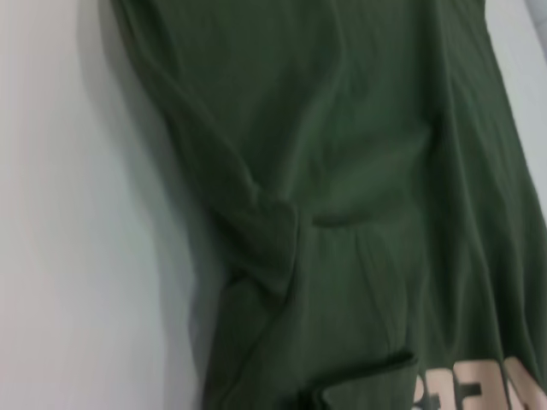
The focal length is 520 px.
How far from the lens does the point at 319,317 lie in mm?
210

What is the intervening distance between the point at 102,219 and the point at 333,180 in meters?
0.13

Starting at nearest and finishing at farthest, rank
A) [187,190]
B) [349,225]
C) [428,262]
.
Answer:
[187,190] < [349,225] < [428,262]

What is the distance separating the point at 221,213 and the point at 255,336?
0.04 metres

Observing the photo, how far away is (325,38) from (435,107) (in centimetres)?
11.0

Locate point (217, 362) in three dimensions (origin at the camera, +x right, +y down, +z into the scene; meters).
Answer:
(-0.017, 0.053, 0.179)

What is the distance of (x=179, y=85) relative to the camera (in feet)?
0.66

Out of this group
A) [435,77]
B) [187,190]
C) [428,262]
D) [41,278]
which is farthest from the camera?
[435,77]

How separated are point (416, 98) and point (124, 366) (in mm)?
293

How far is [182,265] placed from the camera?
0.626 feet

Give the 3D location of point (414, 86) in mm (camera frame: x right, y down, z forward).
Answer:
(107, -89, 383)

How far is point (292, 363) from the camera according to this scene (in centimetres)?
18.1

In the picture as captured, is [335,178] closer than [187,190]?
No

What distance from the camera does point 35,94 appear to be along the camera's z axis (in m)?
0.17

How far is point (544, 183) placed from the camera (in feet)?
1.85

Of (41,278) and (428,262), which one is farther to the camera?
(428,262)

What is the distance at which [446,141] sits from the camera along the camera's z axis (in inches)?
13.88

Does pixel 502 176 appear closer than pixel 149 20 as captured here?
No

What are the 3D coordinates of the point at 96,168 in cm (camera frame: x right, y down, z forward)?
(-5.9, -1.4, 17.8)

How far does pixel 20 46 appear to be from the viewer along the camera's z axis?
0.569 ft

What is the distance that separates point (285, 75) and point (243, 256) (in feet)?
0.41

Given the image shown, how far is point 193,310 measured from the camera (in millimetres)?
188

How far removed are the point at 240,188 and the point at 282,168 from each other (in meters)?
0.06
